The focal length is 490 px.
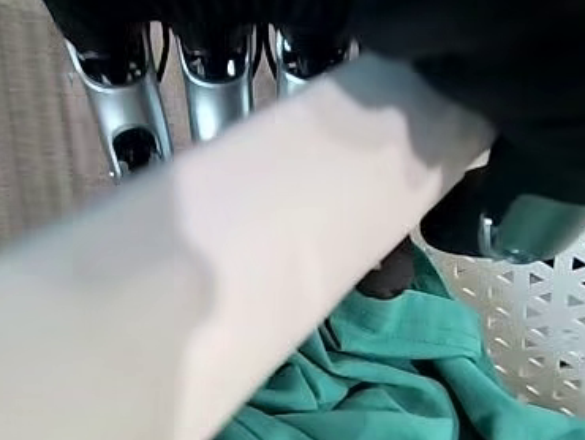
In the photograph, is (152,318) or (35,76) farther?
(35,76)

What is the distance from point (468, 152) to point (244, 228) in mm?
49

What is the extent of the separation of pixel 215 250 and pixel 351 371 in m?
0.13

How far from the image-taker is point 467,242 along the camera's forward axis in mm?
111

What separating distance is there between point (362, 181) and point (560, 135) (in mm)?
29

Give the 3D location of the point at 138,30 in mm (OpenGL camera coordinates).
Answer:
(-27, 33, -91)

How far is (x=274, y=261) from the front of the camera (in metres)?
0.07

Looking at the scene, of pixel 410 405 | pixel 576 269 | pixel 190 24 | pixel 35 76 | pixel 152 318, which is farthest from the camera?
pixel 35 76

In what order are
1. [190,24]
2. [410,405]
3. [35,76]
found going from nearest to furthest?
[190,24], [410,405], [35,76]

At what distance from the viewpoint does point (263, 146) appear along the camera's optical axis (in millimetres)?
72

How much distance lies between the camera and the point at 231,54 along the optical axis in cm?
9.8

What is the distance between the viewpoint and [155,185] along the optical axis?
63 mm

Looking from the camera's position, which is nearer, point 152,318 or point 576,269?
point 152,318

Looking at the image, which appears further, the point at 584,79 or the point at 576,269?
the point at 576,269

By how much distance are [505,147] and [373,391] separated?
4.46 inches

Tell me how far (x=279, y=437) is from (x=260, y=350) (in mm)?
90

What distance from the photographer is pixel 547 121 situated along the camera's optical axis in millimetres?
71

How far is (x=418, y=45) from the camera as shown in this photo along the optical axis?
64mm

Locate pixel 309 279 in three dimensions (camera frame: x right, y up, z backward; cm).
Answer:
(0.2, -0.9, -7.0)

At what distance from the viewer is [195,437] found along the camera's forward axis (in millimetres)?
59

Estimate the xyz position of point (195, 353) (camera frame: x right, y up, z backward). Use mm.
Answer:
(-12, -16, -59)

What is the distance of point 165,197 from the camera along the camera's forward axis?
6.3 centimetres

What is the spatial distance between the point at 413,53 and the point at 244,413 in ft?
0.39
